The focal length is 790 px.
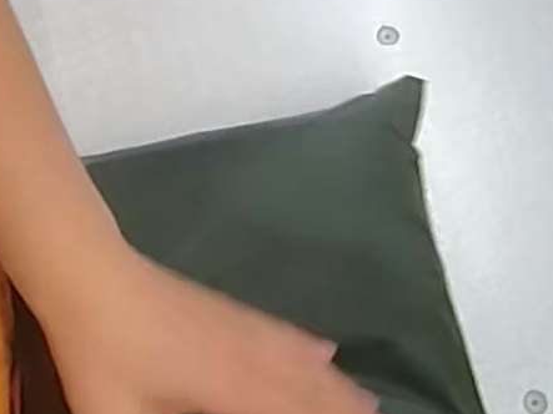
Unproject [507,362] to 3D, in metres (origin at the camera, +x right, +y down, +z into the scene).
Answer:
(0.135, 0.091, 0.468)

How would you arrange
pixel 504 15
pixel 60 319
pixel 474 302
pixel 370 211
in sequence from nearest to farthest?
pixel 60 319 < pixel 370 211 < pixel 474 302 < pixel 504 15

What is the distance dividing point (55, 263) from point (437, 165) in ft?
0.86

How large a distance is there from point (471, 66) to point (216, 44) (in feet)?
0.55

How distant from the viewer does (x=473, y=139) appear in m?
0.50

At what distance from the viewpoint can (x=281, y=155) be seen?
1.390ft

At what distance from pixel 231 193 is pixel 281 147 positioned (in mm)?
37

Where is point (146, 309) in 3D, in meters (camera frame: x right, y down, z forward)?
(-0.053, 0.042, 0.327)

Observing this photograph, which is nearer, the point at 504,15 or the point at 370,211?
the point at 370,211

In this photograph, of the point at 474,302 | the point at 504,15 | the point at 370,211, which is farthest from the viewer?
the point at 504,15

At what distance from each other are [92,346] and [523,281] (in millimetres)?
278

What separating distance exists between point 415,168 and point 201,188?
0.387 ft

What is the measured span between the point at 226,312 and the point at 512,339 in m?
0.21

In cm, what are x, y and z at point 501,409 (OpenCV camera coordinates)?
(12.8, 11.5, 45.8)

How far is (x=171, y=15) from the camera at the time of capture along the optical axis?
1.704 ft

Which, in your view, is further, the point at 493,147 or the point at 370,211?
the point at 493,147

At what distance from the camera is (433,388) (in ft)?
1.30

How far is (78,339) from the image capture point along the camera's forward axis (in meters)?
0.32

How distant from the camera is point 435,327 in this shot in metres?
0.40

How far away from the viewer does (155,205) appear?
41.4 centimetres

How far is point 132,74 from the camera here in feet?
1.68

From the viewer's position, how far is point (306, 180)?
1.377 ft

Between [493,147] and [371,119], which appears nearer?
[371,119]
